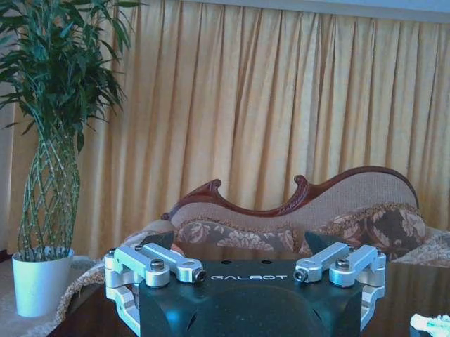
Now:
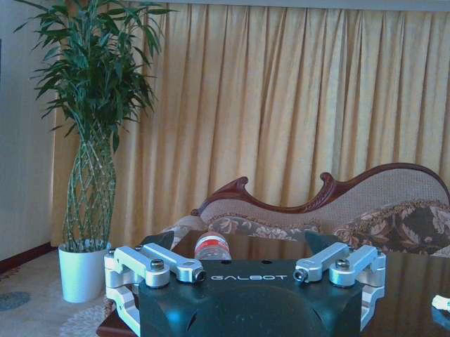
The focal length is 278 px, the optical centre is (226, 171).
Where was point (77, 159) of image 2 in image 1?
[36, 159]
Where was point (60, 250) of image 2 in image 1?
[15, 260]
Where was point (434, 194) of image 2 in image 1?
[403, 197]
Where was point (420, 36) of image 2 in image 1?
[389, 43]
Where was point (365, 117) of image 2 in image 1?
[338, 120]
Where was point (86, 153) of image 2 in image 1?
[45, 153]
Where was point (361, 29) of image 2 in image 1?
[334, 34]
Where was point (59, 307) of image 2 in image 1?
[11, 322]
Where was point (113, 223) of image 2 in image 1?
[78, 228]
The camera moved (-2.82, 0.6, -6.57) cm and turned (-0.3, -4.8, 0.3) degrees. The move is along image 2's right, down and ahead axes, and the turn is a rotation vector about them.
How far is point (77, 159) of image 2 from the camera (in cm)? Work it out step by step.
Match in image 1: (36, 159)
Lens distortion: small
Corrected for the turn = (36, 159) rotated by (0.3, 4.8, -0.3) degrees = (68, 159)
Disparity in x = 68 − 77 = -9 px, too small to triangulate
Estimated depth ≈ 179.9 cm
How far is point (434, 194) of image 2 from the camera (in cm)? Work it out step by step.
Match in image 1: (403, 197)
Lens distortion: small
Corrected for the turn = (403, 197) rotated by (0.3, 4.8, -0.3) degrees = (438, 196)
Disparity in x = 438 − 434 = 4 px, too small to triangulate
Estimated depth ≈ 175.9 cm
